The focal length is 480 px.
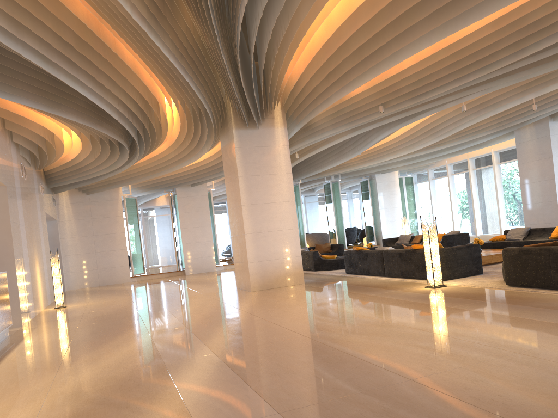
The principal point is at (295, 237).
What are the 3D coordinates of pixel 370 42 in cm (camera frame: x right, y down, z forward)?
(111, -288, 713)

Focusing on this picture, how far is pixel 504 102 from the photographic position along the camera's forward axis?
36.8 ft

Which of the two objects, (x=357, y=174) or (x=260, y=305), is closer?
(x=260, y=305)

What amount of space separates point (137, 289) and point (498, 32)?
11.8 metres

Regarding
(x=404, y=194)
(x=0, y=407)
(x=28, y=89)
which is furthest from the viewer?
(x=404, y=194)

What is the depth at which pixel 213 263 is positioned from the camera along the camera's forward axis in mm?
19763

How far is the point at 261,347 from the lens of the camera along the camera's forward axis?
16.3 feet

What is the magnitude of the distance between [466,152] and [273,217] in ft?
35.1

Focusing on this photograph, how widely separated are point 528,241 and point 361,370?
9.76 m

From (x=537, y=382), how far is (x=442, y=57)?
21.6 feet

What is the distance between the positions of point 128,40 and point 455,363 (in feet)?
19.0

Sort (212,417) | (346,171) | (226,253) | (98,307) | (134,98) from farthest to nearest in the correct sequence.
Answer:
(226,253) → (346,171) → (98,307) → (134,98) → (212,417)

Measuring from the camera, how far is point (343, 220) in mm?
22287

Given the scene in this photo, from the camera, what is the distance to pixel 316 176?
69.6 feet

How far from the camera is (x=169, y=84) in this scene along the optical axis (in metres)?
8.13

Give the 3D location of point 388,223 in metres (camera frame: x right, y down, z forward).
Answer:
(4.40, -0.61, 22.82)

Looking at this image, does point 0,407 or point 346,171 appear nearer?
point 0,407

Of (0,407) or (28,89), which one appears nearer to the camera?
(0,407)

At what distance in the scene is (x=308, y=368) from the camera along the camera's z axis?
400 cm

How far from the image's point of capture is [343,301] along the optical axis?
7545mm

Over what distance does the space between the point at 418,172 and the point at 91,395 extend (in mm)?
21667

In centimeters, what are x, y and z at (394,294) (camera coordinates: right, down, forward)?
(156, 91, 763)

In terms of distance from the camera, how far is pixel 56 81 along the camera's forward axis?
760 centimetres
